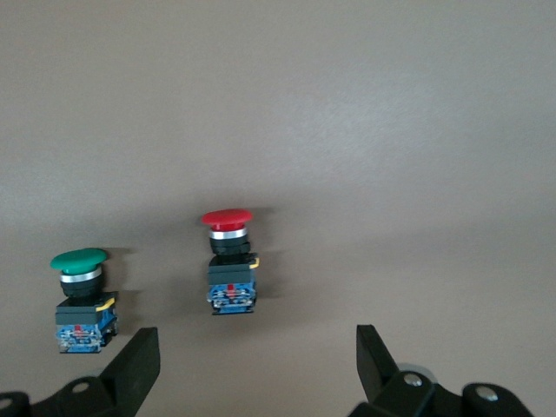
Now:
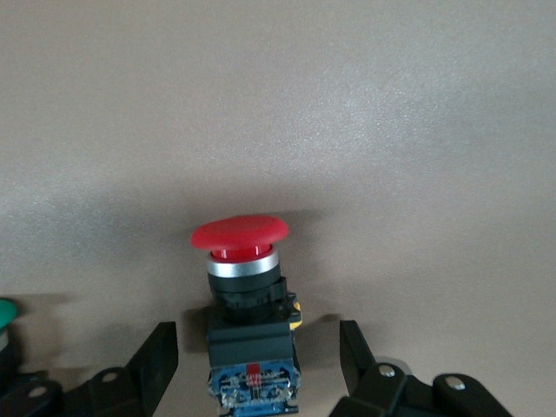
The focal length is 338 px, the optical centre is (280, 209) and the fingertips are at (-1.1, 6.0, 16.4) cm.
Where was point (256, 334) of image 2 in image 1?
[232, 269]
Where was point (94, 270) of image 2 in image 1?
[146, 236]
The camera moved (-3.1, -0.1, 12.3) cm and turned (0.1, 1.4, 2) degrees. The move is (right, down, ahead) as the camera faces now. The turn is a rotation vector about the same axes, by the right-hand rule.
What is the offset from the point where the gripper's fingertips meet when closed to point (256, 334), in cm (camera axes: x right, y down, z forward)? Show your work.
Match in image 1: (232, 269)
Lens distortion: small
With the camera's turn undone = (232, 269) rotated by (-0.1, -1.4, -2) degrees = (226, 272)
Parallax in y = 272 - 334 = -62 px
Pixels from centre = 272 - 209 = 63 px
Depth = (focal length · move down - pixels from centre · move ahead) / parallax = (338 · (-0.1) - 63 · 12.3) / (-62) = (-33.8 - 774.9) / (-62) = -808.7 / (-62) = 13.0 cm
Right of the camera = (x - centre x) · depth / focal length = (256 - 280) · 13.0 / 338 = -0.9 cm
Down from the camera = (y - centre y) · depth / focal length = (334 - 209) · 13.0 / 338 = 4.8 cm
From the fingertips = (right, down, depth) - fingertips = (-0.9, 4.8, 13.0) - (-1.1, 6.0, 16.4) = (0.2, -1.2, -3.4) cm
Is that point where the fingertips would close? maybe
